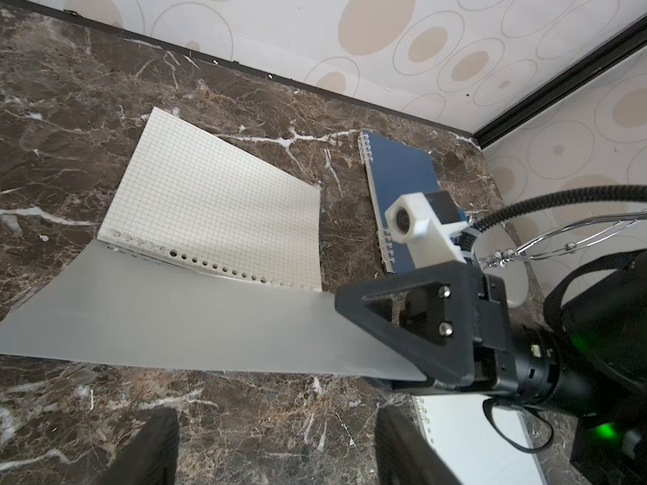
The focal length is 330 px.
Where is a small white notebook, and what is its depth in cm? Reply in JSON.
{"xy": [208, 209], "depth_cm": 33.1}
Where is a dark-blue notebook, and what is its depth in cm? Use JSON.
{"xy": [401, 173], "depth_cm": 50.3}
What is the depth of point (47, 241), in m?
0.25
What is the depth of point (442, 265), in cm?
20.3
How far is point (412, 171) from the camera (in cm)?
52.1
